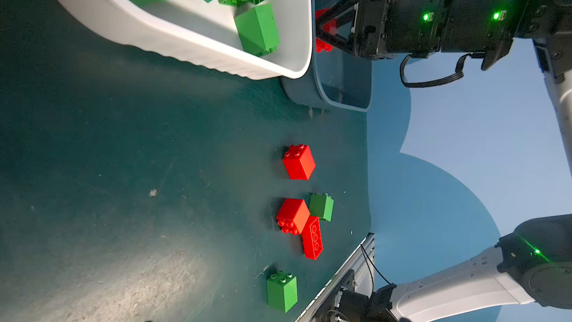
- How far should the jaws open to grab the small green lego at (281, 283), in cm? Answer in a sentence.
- The small green lego at (281, 283) has a width of 4.3 centimetres.
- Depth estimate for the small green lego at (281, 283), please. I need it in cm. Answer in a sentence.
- The distance from the camera to the small green lego at (281, 283) is 32.8 centimetres.
